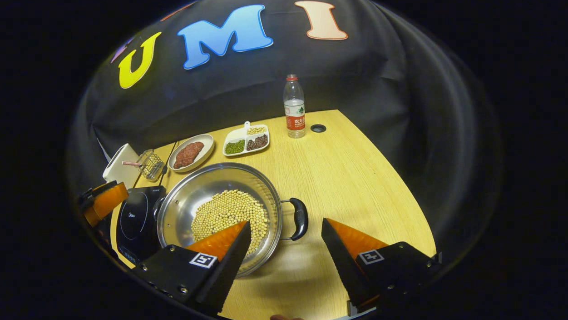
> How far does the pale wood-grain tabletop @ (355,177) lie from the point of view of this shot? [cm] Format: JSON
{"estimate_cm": 31.6}
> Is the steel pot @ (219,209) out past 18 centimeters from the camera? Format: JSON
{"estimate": true}
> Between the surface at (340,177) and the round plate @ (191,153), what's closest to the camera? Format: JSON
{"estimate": "surface at (340,177)"}
